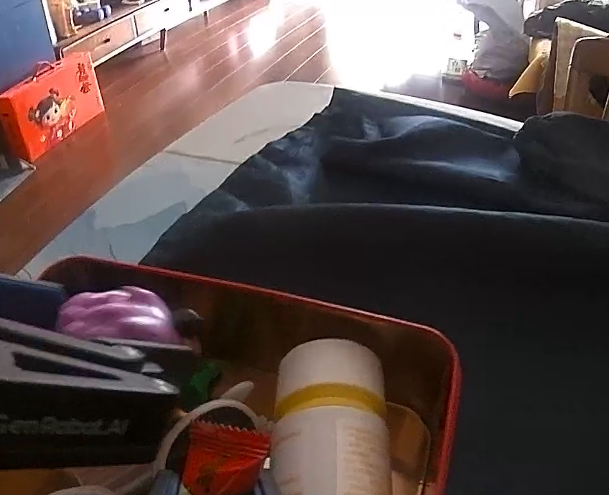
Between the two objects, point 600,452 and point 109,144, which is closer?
point 600,452

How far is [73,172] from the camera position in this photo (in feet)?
6.186

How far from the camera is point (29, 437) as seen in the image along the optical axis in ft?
0.284

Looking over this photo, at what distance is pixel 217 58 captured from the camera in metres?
2.879

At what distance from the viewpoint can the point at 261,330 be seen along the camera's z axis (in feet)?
0.744

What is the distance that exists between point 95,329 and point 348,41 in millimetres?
3270

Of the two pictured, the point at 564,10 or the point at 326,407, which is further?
the point at 564,10

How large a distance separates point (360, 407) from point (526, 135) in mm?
316

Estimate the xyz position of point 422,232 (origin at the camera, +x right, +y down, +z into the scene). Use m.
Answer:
(0.066, -0.010, 0.297)

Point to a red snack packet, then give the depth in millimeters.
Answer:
(219, 478), 117 millimeters

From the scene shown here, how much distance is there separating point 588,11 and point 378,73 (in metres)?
1.202

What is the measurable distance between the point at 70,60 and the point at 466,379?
224.0 cm

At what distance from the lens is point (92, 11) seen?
2355 millimetres

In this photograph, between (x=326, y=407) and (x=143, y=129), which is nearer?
(x=326, y=407)

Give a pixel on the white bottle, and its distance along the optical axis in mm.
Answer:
[332, 434], 174 mm

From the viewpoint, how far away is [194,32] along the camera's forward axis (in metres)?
3.250

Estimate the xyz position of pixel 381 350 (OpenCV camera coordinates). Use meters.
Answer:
(0.031, 0.040, 0.211)

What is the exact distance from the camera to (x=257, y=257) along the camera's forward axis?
1.004 feet

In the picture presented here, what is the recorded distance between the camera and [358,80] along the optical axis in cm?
265.0
